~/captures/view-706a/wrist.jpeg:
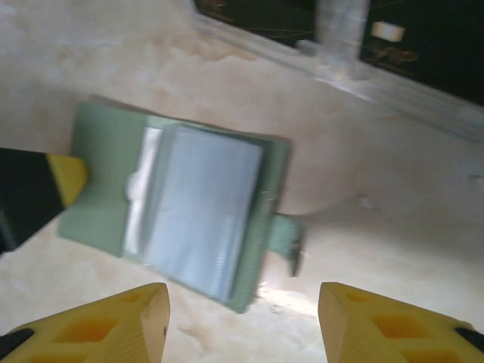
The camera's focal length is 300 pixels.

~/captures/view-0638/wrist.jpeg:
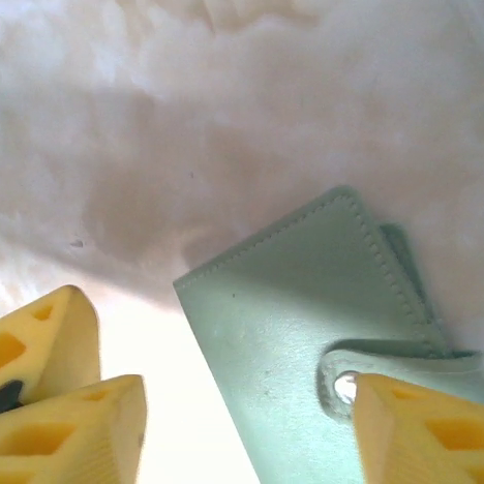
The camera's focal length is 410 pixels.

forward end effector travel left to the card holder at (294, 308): 4.0 cm
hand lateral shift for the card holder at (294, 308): 1.5 cm right
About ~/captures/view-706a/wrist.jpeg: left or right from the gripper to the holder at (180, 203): left
